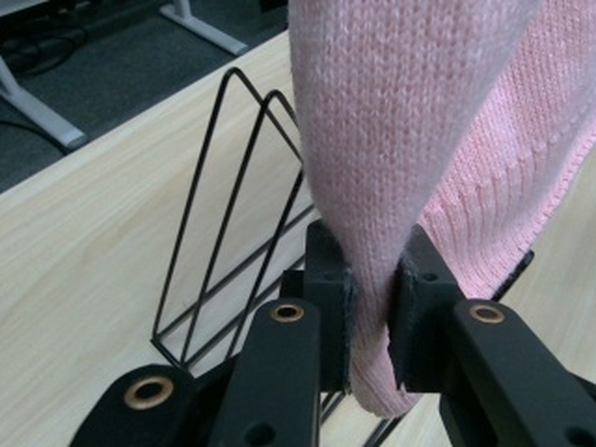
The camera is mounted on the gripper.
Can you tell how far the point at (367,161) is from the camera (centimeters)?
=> Roughly 7.4 centimeters from the viewpoint.
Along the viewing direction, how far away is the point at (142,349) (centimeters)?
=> About 29.6 centimeters from the camera.
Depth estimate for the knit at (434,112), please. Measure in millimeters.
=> Maybe 68 millimeters.
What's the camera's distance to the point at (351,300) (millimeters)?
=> Depth: 86 millimeters.
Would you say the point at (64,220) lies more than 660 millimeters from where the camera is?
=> No
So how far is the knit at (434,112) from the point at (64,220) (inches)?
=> About 14.6 inches, straight-line.
